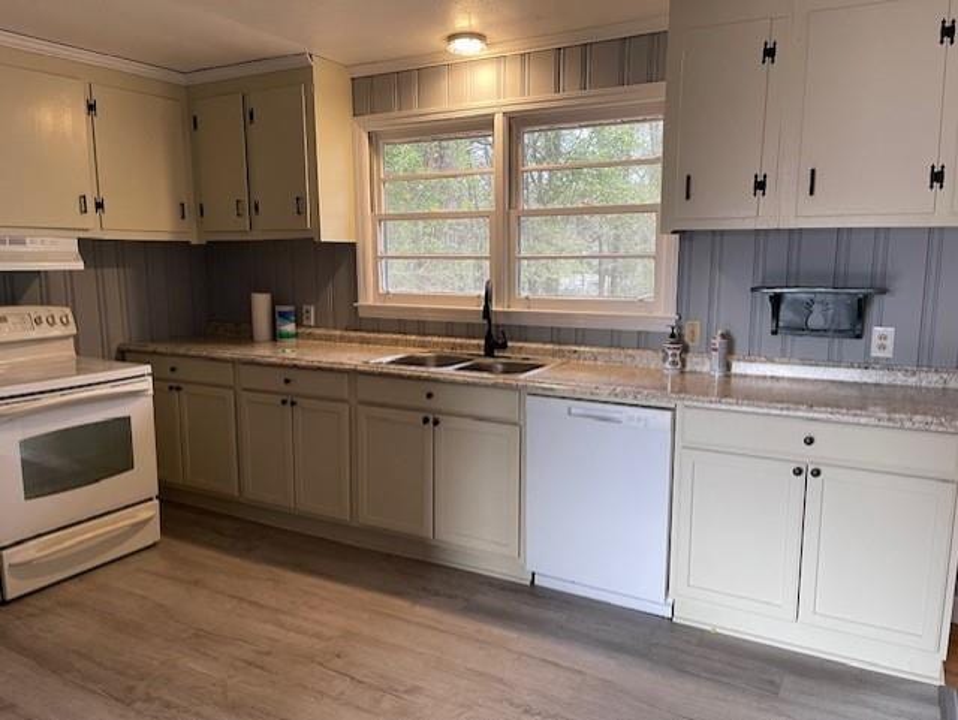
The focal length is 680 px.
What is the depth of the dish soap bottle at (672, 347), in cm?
287.3
